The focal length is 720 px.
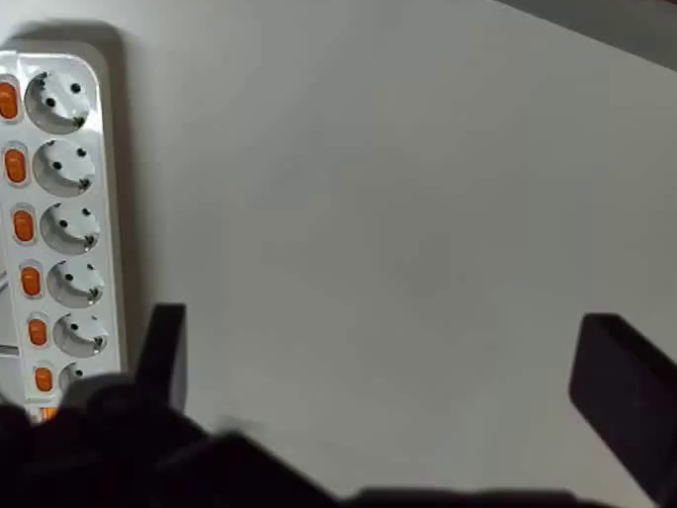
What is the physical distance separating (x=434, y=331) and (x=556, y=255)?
0.356 ft

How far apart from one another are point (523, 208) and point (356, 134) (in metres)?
0.137

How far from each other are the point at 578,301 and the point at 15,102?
438 millimetres

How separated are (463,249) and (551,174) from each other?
0.081 metres

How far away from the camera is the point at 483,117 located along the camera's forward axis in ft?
1.648

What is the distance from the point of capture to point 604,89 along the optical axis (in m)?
0.503

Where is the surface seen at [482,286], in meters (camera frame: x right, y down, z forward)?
(0.109, 0.025, 0.575)

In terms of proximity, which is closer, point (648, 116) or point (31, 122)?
point (31, 122)

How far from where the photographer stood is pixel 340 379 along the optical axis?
0.607 metres

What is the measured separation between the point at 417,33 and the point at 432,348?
256 millimetres

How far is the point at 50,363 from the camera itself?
0.508m

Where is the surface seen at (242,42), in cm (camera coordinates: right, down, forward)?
(-6.1, -13.4, 45.5)

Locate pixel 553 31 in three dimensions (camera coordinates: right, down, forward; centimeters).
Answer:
(13.4, -14.1, 47.7)

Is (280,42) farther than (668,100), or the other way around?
(668,100)

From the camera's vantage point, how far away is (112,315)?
500 mm

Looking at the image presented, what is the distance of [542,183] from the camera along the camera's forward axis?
535 millimetres

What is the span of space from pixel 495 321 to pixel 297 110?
240mm

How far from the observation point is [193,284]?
0.543m

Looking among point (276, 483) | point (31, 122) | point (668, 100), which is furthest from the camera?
point (668, 100)

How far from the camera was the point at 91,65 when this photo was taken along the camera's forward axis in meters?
0.414

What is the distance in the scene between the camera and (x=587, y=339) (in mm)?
165

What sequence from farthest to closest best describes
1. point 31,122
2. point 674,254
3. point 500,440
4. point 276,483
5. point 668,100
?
point 500,440, point 674,254, point 668,100, point 31,122, point 276,483

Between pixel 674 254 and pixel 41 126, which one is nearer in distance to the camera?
pixel 41 126
